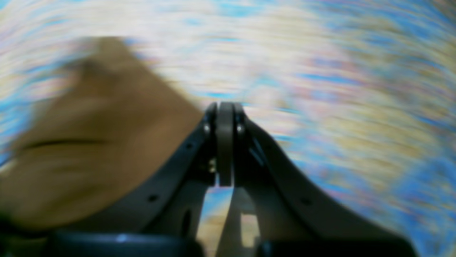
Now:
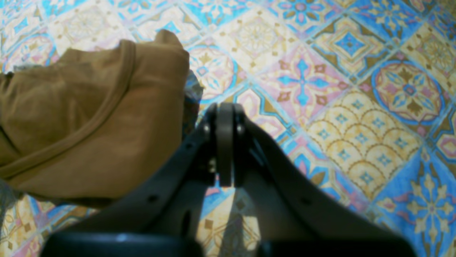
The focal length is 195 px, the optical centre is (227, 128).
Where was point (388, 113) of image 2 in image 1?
[403, 111]
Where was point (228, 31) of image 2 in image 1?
[246, 23]
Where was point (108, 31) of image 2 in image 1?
[127, 20]
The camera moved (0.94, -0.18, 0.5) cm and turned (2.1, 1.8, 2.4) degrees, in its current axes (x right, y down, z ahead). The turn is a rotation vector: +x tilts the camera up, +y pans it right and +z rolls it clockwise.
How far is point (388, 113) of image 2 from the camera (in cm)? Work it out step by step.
Match in image 1: (403, 111)
Lens distortion: small
Corrected for the turn = (403, 111) rotated by (-2.1, -1.8, -2.4) degrees = (391, 112)
Parallax in x = 391 - 388 = 3 px, too small to triangulate
Depth by eye ≈ 22.3 cm
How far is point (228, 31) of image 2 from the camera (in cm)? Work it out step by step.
Match in image 1: (246, 23)
Lens distortion: small
Corrected for the turn = (246, 23) rotated by (-2.1, -1.8, -2.4) degrees = (235, 32)
Parallax in x = 235 - 228 = 7 px, too small to triangulate
Depth by eye ≈ 27.0 cm
